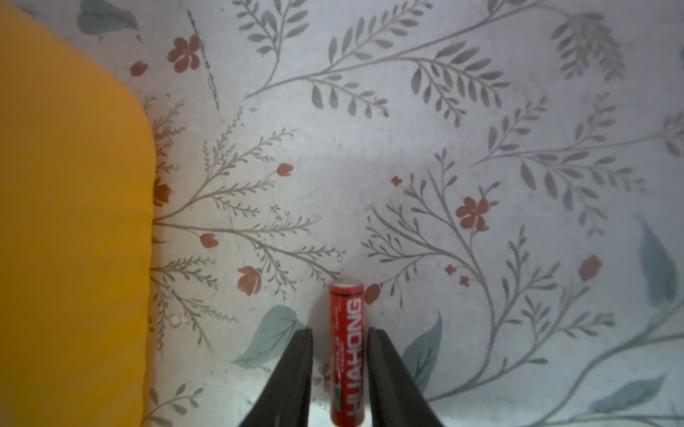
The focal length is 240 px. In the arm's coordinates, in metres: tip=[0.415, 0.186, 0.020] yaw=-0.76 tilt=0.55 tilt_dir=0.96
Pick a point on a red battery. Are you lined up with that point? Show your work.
Red battery: at (346, 306)
Where the gripper would land: (340, 345)
Error right in the image: about 0.002 m
Error up in the image: about 0.017 m
Image right, in the arm's axes = (cos(yaw), sin(yaw)) = (cos(-0.76), sin(-0.76)) = (0.725, -0.689)
Image up, in the arm's axes = (-sin(yaw), cos(yaw)) = (0.689, 0.725)
Move = error right * image right + error up * image up = 0.002 * (0.725, -0.689) + 0.017 * (0.689, 0.725) = (0.013, 0.011) m
Target = tip + move = (0.415, 0.186) + (0.013, 0.011) = (0.428, 0.197) m
Distance to move = sqrt(0.013^2 + 0.011^2) = 0.017 m
Lined up (within 0.02 m)? 0.017 < 0.02, so yes
